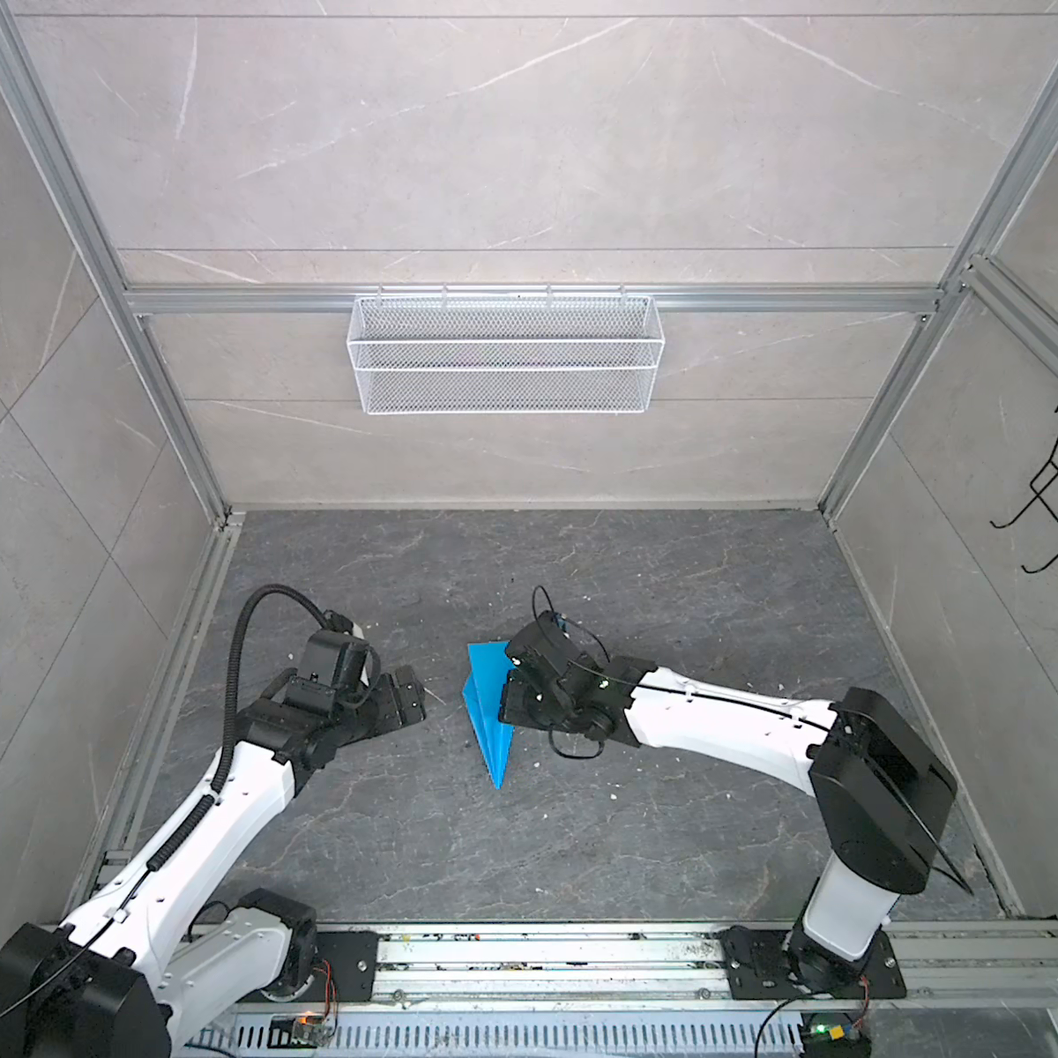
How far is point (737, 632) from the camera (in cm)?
105.8
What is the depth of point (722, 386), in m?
1.08
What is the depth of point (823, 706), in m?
0.51
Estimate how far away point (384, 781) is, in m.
0.90
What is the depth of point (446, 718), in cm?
95.6
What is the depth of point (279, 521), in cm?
121.9
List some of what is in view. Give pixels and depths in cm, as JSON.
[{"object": "aluminium frame rail", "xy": [108, 857], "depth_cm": 85.3}, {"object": "aluminium front rail", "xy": [1011, 964], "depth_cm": 76.5}, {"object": "black wire hook rack", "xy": [1054, 532], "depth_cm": 77.3}]
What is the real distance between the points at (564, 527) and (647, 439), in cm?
21.8
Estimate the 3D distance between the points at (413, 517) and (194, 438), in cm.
40.9
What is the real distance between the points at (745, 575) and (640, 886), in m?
0.57
